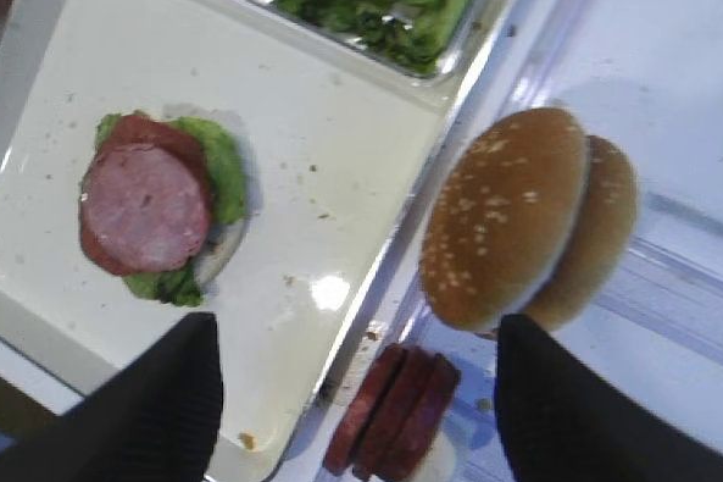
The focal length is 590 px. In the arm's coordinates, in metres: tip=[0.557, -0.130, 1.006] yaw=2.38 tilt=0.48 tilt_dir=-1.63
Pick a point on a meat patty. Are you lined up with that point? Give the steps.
Meat patty: at (384, 369)
Going straight down, the gripper lands at: (439, 285)
Gap right in the image ≈ -0.031 m
Gap up in the image ≈ -0.045 m
Image right, in the arm's axes = (cos(yaw), sin(yaw)) = (cos(2.38), sin(2.38)) = (-0.724, 0.690)
Image up, in the arm's axes = (-sin(yaw), cos(yaw)) = (-0.690, -0.724)
Move = gap right × image right + gap up × image up = -0.031 × (-0.724, 0.690) + (-0.045) × (-0.690, -0.724) = (0.053, 0.011) m
New position = tip + move = (0.557, -0.130) + (0.053, 0.011) = (0.610, -0.119) m
Length of the move = √(0.053² + 0.011²) = 0.054 m
Lined up (within 0.02 m)? 0.054 ≥ 0.02, so no
